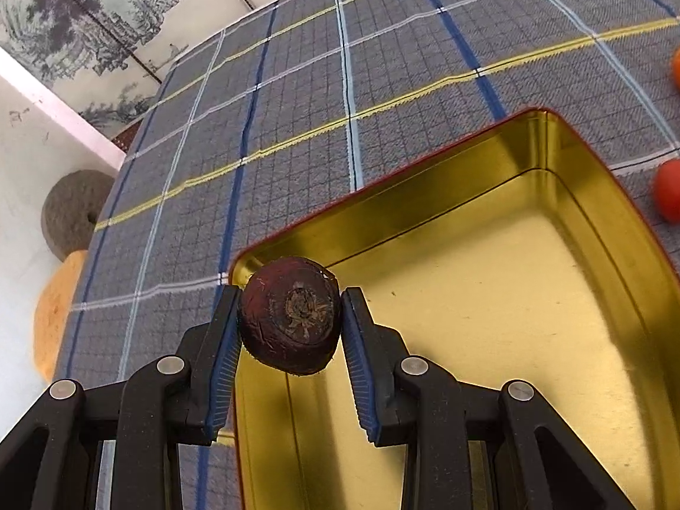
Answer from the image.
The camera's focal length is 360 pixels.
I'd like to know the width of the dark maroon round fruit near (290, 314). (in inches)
1.2 inches
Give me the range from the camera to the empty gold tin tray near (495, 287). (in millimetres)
150 millimetres
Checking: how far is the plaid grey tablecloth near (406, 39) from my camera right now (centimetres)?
28.7 centimetres
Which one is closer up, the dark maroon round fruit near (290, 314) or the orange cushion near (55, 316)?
the dark maroon round fruit
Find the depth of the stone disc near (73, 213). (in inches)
54.2 inches
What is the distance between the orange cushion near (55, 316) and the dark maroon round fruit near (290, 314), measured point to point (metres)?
0.871 metres
